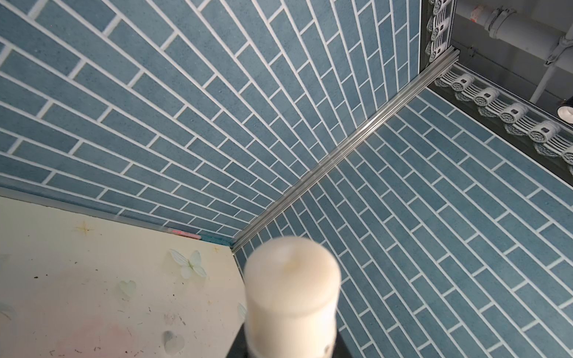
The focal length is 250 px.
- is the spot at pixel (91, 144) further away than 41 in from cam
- no
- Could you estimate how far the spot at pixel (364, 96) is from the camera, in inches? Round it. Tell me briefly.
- It's roughly 29 in from the lens.
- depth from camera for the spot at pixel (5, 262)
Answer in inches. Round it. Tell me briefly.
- Depth: 14 in.
